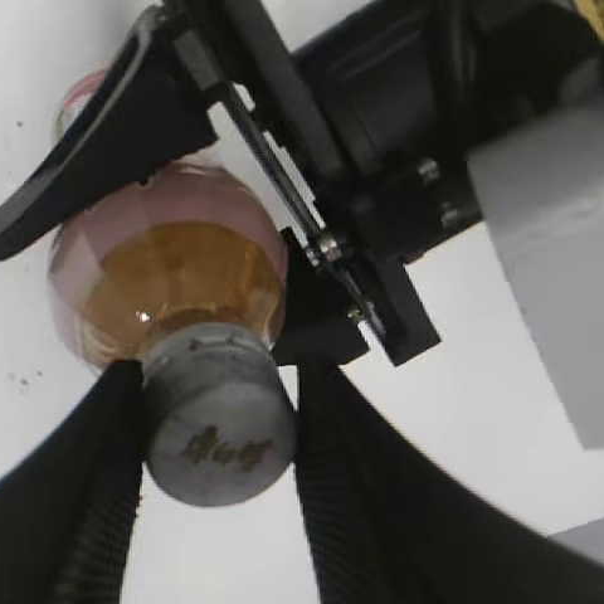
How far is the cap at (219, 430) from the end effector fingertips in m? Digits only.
0.013
